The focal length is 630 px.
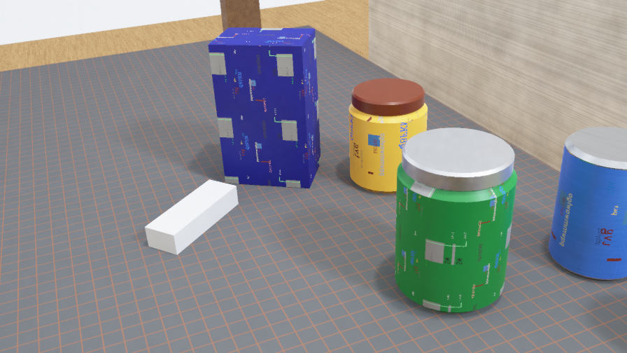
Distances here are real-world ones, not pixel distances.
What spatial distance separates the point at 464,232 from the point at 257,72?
281 millimetres

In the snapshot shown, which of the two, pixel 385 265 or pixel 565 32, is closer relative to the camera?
pixel 385 265

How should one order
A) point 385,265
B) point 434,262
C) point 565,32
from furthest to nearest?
1. point 565,32
2. point 385,265
3. point 434,262

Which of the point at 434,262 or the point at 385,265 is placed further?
the point at 385,265

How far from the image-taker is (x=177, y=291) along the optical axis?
0.53 meters

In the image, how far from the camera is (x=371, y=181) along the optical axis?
0.65 m

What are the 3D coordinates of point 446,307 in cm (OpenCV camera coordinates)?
(10.2, 10.1, 48.2)

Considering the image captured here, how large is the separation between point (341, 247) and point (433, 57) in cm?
66.2

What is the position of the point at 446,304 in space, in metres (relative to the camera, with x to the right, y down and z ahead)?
(0.102, 0.098, 0.481)

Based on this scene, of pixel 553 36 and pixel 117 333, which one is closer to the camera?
pixel 117 333

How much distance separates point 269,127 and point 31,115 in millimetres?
444

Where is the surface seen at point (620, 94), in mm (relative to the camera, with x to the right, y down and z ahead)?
(376, -100, 768)

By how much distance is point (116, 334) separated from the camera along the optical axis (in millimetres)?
487

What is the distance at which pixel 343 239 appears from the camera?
1.931 feet

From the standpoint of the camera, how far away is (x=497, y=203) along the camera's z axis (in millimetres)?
444

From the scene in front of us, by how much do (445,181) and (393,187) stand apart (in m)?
0.21

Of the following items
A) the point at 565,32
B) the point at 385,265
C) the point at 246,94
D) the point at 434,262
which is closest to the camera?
the point at 434,262

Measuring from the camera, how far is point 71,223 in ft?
2.09

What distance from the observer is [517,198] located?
0.64m

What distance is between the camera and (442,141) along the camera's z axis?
0.48 metres

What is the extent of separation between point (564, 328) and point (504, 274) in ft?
0.19

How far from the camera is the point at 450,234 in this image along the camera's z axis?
451 millimetres

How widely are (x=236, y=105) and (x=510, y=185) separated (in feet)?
1.01
